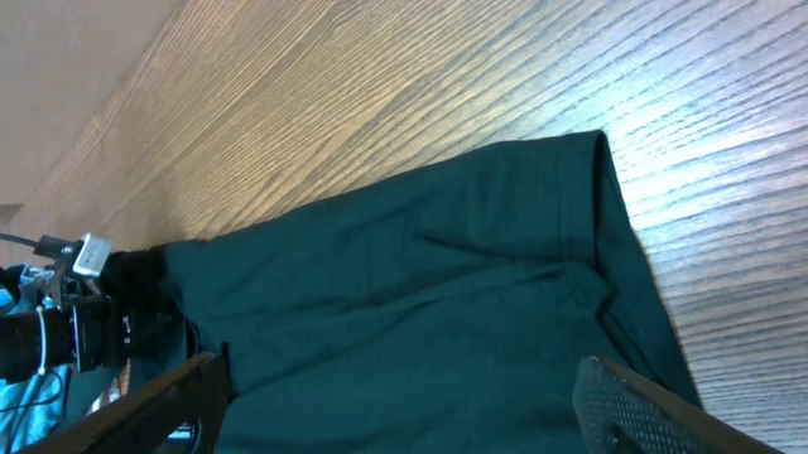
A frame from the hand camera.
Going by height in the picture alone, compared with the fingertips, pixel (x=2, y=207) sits higher.
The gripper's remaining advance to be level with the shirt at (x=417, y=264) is 7.4 in.
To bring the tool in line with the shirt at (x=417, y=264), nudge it right.
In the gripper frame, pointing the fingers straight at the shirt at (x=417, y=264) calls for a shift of 0.4 in right and 3.1 in down.
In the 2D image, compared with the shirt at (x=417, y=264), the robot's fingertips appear lower.
